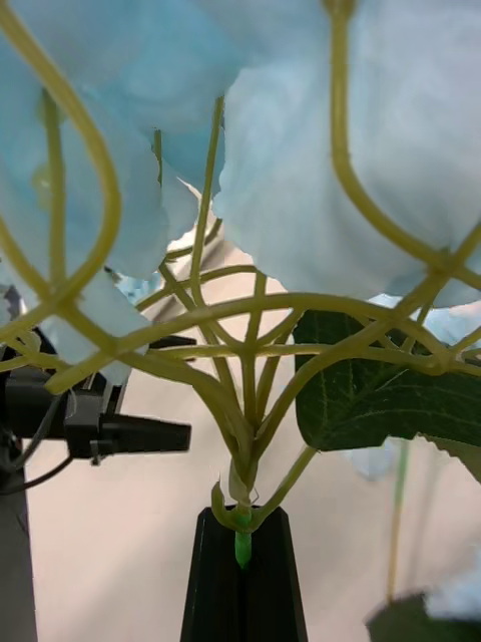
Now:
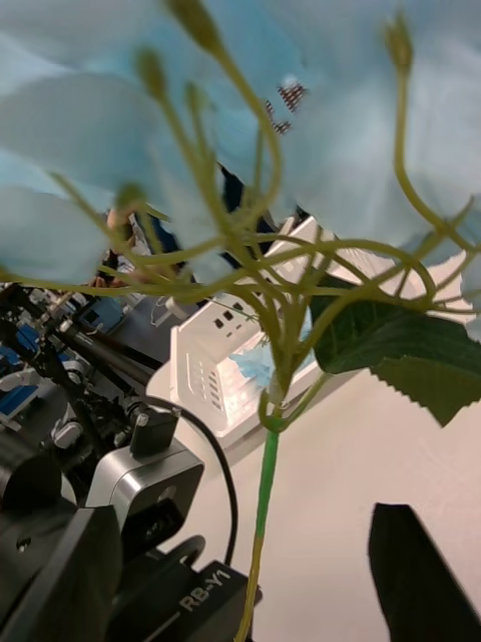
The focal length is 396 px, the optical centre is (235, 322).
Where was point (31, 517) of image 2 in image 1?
out of view
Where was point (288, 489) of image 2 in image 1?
[146, 408]
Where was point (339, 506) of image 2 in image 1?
[183, 407]
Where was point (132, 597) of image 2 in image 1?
out of view
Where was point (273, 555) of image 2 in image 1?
[139, 462]
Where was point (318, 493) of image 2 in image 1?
[167, 403]
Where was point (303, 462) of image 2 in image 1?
[155, 384]
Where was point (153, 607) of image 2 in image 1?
out of view
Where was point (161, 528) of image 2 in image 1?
out of view
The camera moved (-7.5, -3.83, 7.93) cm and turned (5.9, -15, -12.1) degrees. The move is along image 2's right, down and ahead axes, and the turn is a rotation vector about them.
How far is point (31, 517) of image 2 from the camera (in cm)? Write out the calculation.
Match in image 1: out of view, so can't triangulate
Depth by eye ≈ 21.2 cm
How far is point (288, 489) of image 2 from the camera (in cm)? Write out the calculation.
Match in image 1: (146, 408)
Lens distortion: small
With the camera's turn undone = (146, 408) rotated by (-5.9, 15, 12.1) degrees = (229, 439)
Disparity in x = 229 − 288 = -59 px
Pixels from centre = 229 − 235 = -6 px
Depth = (focal length × move right − pixels from centre × move ahead) / disparity = (396 × (-7.5) − (-6) × 7.93) / (-59) = (-2970 − (-47.58)) / (-59) = -2922.42 / (-59) = 49.5 cm
